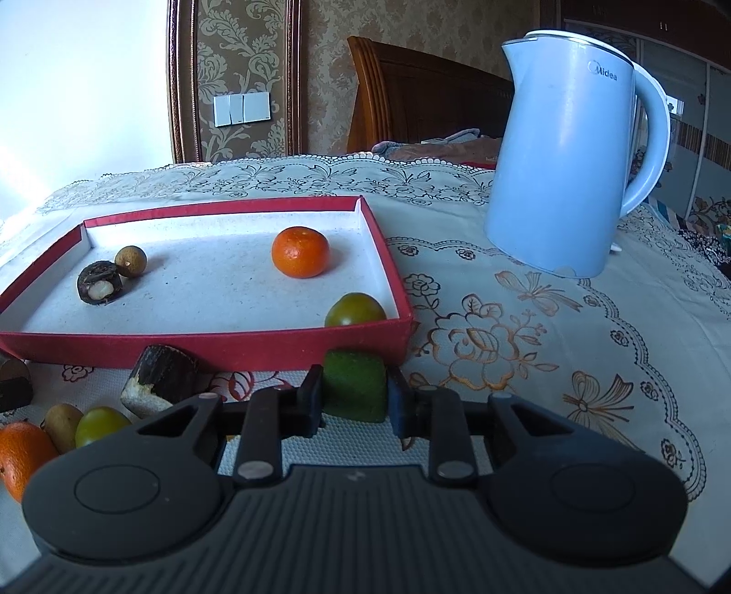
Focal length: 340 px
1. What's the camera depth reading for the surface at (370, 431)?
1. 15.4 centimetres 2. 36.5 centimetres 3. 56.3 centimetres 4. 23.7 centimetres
1
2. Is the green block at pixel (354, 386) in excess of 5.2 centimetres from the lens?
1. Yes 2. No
1
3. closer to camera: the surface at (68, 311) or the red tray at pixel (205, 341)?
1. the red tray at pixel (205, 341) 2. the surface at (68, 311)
1
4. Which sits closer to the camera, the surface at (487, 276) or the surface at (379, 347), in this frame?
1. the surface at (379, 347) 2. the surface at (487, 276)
1
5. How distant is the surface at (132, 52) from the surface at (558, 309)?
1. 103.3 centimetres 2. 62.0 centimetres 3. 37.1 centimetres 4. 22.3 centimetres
1
